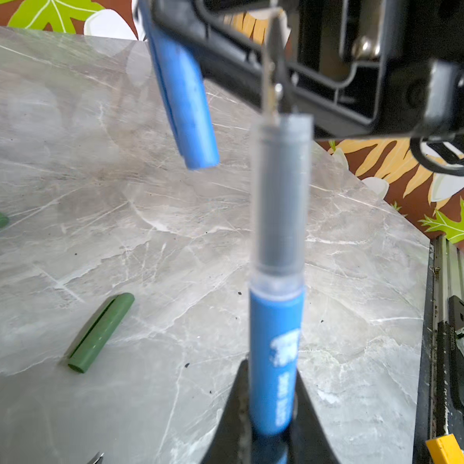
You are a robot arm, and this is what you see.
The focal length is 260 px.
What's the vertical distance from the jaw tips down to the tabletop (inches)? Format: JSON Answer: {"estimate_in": 5.4}
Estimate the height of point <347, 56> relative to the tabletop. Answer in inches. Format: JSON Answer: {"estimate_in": 8.6}
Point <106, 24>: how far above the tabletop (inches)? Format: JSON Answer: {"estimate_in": 0.7}
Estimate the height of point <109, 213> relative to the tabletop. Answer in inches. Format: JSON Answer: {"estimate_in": 0.0}
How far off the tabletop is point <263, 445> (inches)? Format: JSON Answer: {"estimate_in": 6.1}
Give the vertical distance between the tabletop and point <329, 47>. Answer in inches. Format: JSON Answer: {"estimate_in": 8.5}
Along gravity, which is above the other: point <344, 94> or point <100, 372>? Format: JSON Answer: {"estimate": "point <344, 94>"}
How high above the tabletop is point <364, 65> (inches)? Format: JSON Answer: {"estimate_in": 8.6}
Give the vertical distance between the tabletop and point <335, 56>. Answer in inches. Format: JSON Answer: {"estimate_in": 8.5}
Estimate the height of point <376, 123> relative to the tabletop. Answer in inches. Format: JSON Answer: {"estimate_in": 8.2}
